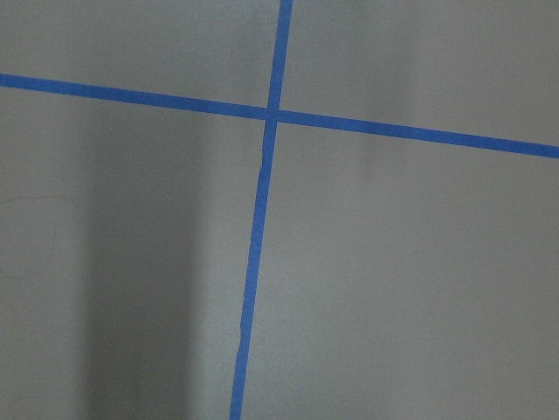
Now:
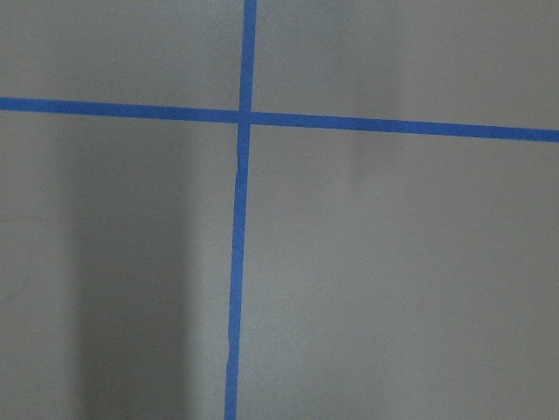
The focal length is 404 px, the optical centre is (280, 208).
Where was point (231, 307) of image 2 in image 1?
[245, 298]
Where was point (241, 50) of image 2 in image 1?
[273, 49]
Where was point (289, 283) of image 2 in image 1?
[303, 279]
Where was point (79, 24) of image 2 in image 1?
[116, 12]
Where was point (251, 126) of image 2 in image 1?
[278, 124]
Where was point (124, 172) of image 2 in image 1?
[150, 160]
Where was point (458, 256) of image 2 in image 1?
[467, 263]
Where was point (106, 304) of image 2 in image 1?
[124, 287]
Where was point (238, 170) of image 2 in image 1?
[262, 165]
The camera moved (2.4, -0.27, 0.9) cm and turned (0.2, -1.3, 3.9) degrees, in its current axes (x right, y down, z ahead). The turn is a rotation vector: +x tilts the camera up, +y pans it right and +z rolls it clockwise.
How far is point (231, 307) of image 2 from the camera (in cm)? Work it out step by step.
In image 1: (245, 298)
Lens distortion: small
Corrected for the turn = (245, 298) rotated by (-0.2, 1.3, -3.9) degrees = (260, 301)
Parallax in x = 260 - 231 = 29 px
Pixels from centre = 260 - 280 = -20 px
Depth = (focal length * move right - pixels from centre * move ahead) / parallax = (404 * 2.4 - (-20) * 0.9) / 29 = (969.6 - (-18)) / 29 = 987.6 / 29 = 34.1 cm
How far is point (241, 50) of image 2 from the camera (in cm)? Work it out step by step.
In image 1: (273, 49)
Lens distortion: small
Corrected for the turn = (273, 49) rotated by (-0.2, 1.3, -3.9) degrees = (271, 51)
Parallax in x = 271 - 241 = 30 px
Pixels from centre = 271 - 280 = -9 px
Depth = (focal length * move right - pixels from centre * move ahead) / parallax = (404 * 2.4 - (-9) * 0.9) / 30 = (969.6 - (-8.1)) / 30 = 977.7 / 30 = 32.6 cm
